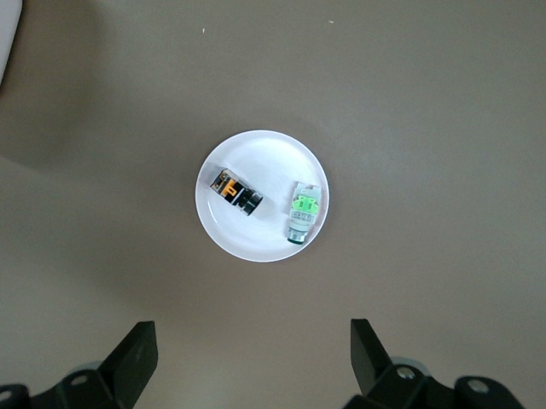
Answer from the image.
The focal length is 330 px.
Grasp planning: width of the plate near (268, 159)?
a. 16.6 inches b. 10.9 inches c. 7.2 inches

c. 7.2 inches

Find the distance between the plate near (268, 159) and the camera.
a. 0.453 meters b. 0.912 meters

a. 0.453 meters

